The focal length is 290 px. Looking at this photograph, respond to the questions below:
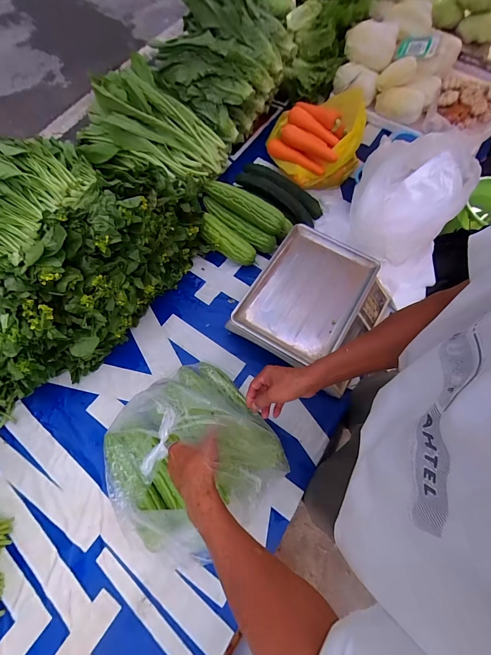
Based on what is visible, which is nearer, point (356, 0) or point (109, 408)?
point (109, 408)

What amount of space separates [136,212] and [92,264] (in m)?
0.144

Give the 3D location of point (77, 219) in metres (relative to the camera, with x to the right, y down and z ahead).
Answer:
(-0.335, -0.217, 0.587)

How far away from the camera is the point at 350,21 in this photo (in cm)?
106.9

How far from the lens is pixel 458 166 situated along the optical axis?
78.7 centimetres

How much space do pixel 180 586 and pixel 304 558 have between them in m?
0.725

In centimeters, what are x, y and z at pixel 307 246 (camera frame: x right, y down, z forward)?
(16.0, -20.9, 76.2)

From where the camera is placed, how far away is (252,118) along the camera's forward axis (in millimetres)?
1039

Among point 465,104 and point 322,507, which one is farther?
point 465,104

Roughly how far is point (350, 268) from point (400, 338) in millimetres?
362

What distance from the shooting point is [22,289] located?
55.4 centimetres

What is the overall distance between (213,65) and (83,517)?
4.114 feet

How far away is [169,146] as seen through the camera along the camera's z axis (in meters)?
0.865

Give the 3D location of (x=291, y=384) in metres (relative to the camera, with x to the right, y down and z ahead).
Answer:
(0.076, 0.094, 0.478)

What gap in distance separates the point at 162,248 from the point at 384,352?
57.7cm

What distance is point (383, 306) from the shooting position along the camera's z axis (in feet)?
2.607

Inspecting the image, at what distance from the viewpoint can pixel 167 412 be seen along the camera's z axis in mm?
530

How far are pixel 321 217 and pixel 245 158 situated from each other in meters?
0.409

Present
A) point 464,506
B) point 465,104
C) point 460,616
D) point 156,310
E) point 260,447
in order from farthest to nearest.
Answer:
point 465,104
point 156,310
point 260,447
point 464,506
point 460,616

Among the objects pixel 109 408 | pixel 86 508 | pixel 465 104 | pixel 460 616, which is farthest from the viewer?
pixel 465 104

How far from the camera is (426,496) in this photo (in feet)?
0.737

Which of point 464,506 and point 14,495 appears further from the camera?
point 14,495

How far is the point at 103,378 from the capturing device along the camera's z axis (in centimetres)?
73.9
